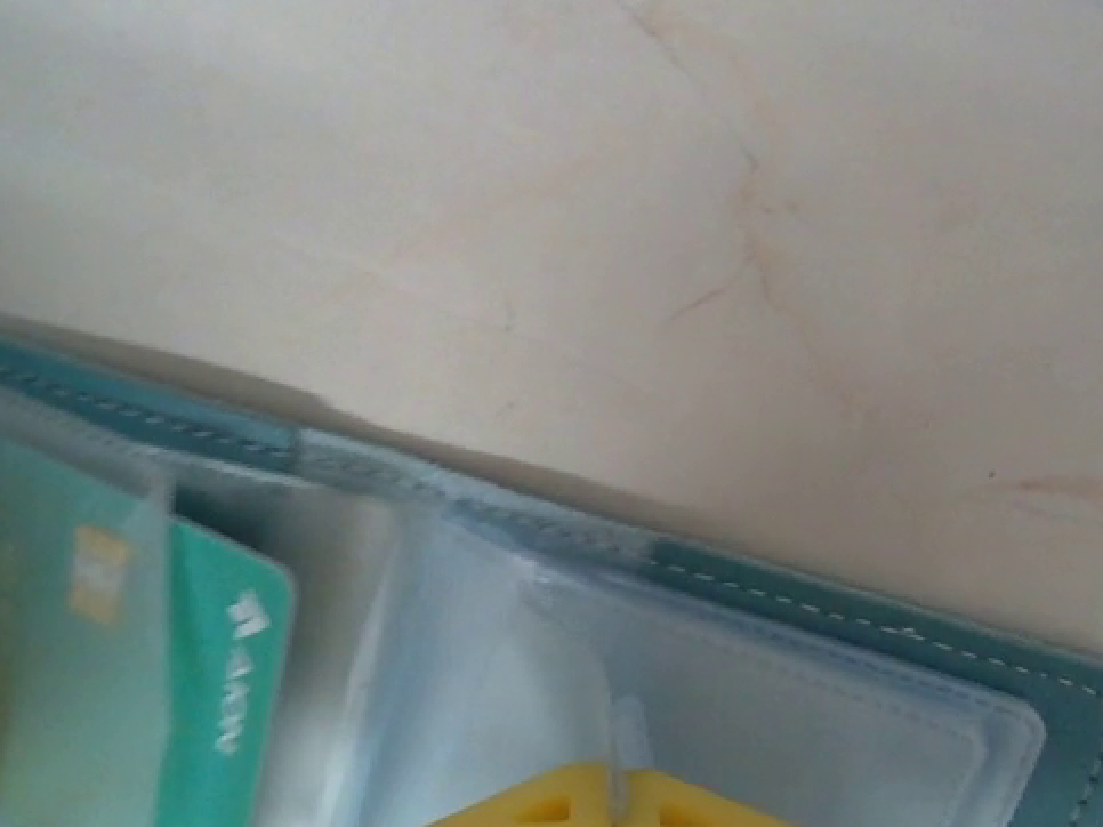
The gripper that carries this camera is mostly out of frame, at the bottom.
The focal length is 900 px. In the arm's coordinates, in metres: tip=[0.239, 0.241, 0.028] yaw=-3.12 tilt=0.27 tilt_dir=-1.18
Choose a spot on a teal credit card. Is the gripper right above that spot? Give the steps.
Teal credit card: pixel (229, 592)
Going straight down, the gripper lands at: (630, 754)
Offset right in the picture ≈ -0.042 m
Offset up in the picture ≈ 0.022 m
Picture right, in the arm's axes = (cos(yaw), sin(yaw)) = (cos(-3.12), sin(-3.12)) = (-1.000, -0.022)
Picture up, in the arm's axes = (-sin(yaw), cos(yaw)) = (0.022, -1.000)
Move = offset right * picture right + offset up * picture up = -0.042 * (-1.000, -0.022) + 0.022 * (0.022, -1.000) = (0.042, -0.021) m
New position = tip + move = (0.239, 0.241) + (0.042, -0.021) = (0.281, 0.220) m
Distance to move = sqrt(0.042^2 + (-0.021)^2) = 0.047 m
Lined up (within 0.02 m)? 0.047 >= 0.02, so no
